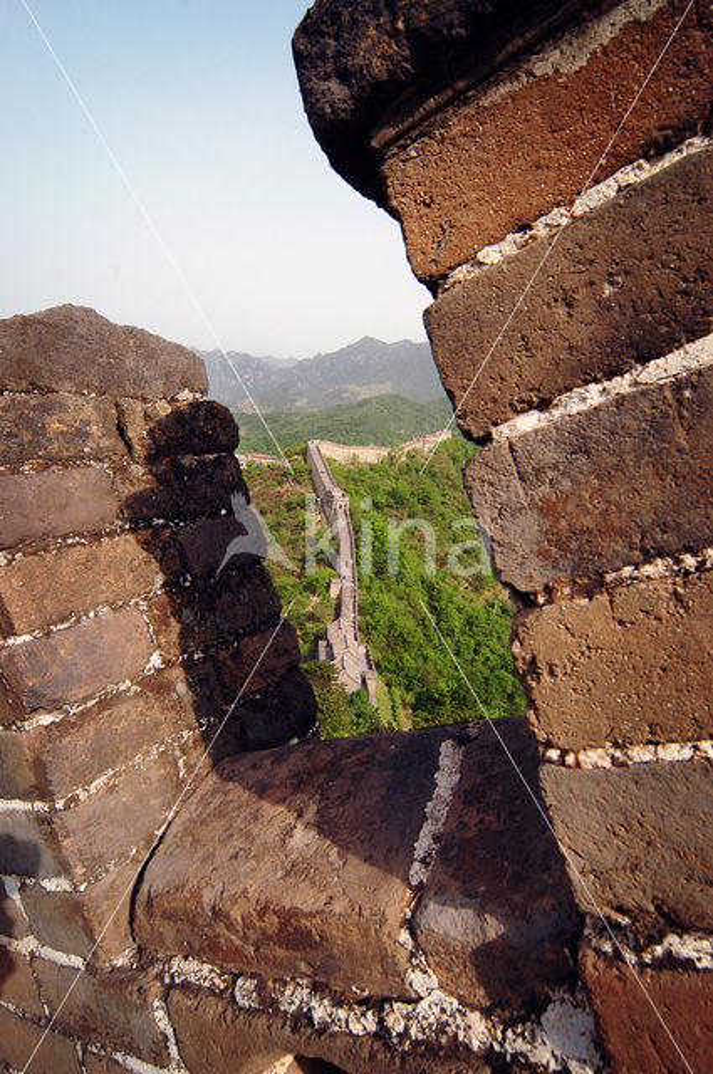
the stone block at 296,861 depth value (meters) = 0.758
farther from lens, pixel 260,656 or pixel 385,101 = pixel 260,656
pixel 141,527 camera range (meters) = 0.846
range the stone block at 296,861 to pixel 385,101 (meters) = 0.789
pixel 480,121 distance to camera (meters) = 0.679
